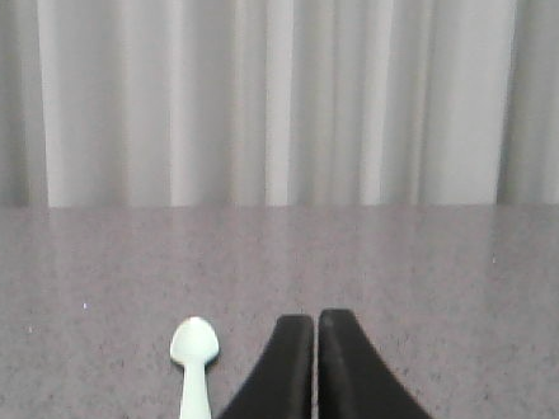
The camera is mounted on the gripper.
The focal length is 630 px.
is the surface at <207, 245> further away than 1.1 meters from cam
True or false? false
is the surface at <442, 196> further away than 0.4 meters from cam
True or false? true
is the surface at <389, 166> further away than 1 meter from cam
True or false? false
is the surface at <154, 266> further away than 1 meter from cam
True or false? false
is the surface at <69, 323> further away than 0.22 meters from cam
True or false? true
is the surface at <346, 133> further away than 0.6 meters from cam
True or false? true
